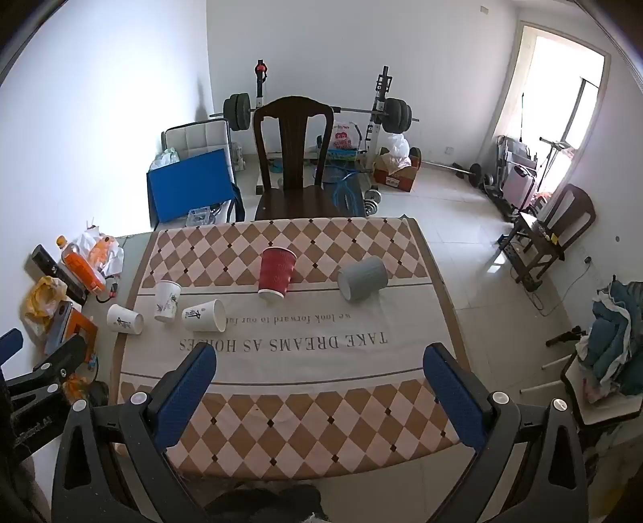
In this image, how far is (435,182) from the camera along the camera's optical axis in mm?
2317

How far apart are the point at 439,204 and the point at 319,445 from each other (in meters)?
2.229

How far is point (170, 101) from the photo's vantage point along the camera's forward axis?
103.9 centimetres

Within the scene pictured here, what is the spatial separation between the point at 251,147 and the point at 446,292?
2.299 metres

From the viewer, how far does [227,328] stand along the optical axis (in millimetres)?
537

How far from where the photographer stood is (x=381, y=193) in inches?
81.90

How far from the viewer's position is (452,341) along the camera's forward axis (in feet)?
1.788

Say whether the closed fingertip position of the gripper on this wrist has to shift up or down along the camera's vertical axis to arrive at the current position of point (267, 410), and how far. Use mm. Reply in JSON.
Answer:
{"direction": "down", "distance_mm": 241}

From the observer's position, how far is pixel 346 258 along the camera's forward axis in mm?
679

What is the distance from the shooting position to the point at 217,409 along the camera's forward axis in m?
0.427

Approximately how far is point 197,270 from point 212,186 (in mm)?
731

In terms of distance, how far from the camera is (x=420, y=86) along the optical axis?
1717 millimetres

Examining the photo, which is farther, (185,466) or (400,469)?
(400,469)

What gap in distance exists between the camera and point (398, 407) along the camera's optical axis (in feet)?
1.482

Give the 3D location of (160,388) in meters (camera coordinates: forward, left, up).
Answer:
(0.070, 0.059, -0.043)

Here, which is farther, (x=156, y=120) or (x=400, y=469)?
(x=156, y=120)

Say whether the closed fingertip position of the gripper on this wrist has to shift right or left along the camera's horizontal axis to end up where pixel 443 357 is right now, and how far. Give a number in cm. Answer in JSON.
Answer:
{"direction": "right", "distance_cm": 5.1}

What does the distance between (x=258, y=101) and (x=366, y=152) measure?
3.616 ft

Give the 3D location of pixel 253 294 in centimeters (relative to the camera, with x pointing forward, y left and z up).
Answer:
(59.6, 16.3, -5.3)

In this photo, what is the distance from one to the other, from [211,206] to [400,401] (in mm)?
1222

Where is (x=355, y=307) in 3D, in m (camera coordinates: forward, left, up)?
(0.591, -0.088, -0.084)

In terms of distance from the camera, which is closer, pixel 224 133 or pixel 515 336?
pixel 224 133

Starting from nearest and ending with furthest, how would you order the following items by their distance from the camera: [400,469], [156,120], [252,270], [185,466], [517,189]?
[185,466] < [252,270] < [400,469] < [156,120] < [517,189]

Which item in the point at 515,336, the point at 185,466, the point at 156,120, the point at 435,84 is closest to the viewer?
the point at 185,466

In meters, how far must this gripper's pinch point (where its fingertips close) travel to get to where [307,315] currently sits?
0.449

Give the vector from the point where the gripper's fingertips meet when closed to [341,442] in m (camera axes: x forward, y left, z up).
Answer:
(0.278, -0.043, -0.298)

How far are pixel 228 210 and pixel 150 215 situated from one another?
0.443m
